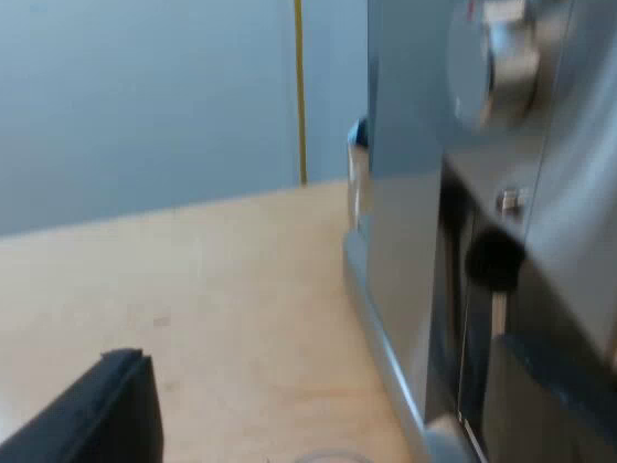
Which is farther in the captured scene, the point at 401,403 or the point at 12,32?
the point at 12,32

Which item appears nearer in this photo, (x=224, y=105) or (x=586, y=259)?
(x=586, y=259)

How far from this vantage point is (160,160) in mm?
1098

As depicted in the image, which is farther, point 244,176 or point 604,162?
point 244,176

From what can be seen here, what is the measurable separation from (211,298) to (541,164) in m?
0.363

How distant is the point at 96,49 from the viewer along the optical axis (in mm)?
964

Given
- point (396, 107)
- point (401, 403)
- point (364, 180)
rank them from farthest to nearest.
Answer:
point (364, 180) → point (401, 403) → point (396, 107)

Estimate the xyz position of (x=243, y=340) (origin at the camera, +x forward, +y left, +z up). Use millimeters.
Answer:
(494, 48, -81)

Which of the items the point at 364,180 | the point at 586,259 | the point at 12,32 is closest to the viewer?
the point at 586,259

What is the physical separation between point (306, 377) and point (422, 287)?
0.158 meters

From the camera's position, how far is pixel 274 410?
44.6 cm

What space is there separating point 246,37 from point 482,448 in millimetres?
783

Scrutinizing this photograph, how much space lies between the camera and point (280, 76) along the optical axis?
41.33 inches

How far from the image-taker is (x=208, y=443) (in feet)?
1.410

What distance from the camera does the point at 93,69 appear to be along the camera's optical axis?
3.214 feet

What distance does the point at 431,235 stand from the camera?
0.314 metres

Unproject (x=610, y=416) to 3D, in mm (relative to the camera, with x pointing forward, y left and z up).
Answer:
(87, -39, -24)

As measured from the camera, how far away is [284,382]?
1.521 feet

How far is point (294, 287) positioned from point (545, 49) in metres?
0.365

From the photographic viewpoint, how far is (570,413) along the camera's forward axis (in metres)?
0.088

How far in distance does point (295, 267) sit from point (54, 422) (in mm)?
463

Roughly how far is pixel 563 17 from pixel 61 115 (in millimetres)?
948

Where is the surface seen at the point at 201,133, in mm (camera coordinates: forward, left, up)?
(1082, 173, 159)
